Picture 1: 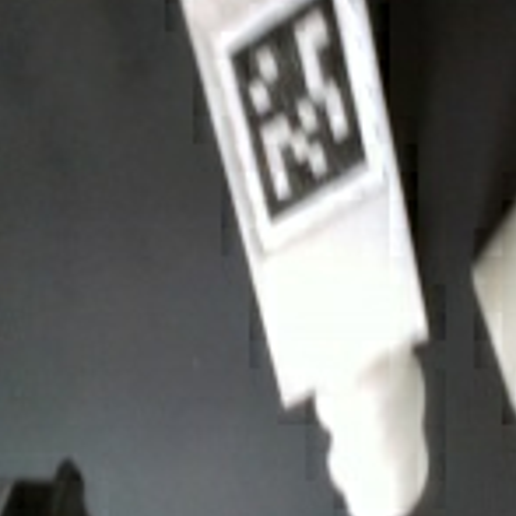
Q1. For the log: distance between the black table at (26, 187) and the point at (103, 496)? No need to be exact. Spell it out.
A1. Five centimetres.

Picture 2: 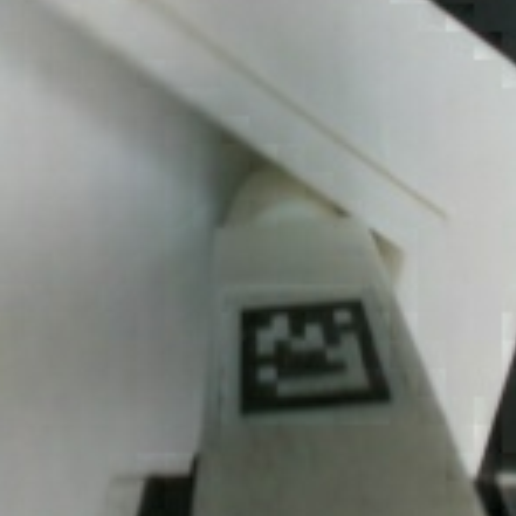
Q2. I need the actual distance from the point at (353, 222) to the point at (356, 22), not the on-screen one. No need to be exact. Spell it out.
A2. Two centimetres.

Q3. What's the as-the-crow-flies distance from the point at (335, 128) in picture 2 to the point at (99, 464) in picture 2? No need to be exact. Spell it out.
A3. Nine centimetres.

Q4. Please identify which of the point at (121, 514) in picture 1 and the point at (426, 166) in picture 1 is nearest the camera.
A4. The point at (426, 166) in picture 1.

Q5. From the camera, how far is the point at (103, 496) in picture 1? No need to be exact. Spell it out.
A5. Sixteen centimetres.

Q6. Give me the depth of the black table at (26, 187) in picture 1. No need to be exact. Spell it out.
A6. Fourteen centimetres.

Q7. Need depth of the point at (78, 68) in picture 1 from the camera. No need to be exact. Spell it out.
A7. Thirteen centimetres.

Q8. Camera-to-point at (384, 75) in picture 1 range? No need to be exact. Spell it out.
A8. Thirteen centimetres.

